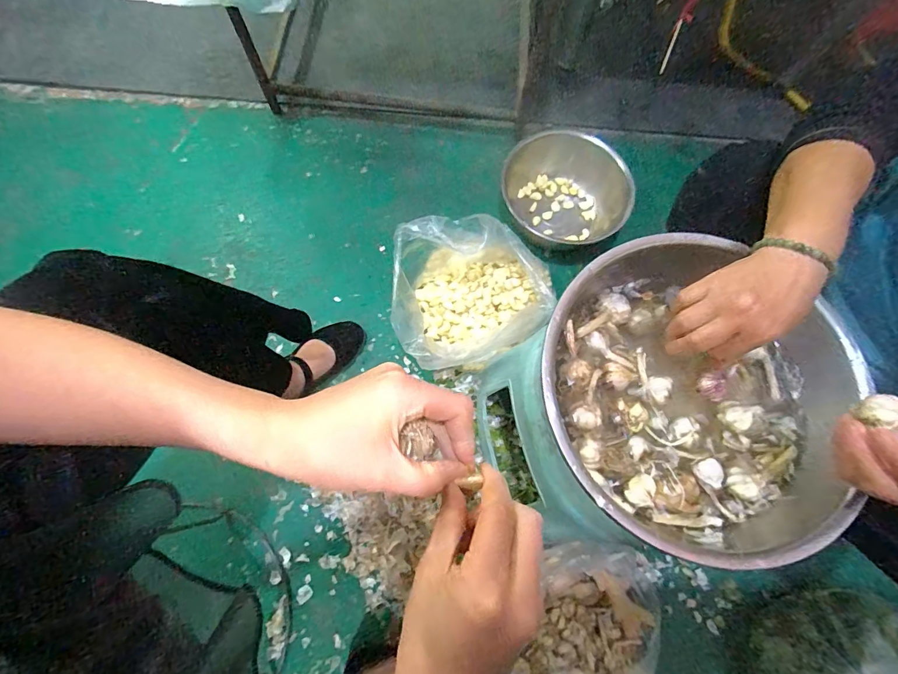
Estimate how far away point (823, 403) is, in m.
0.37
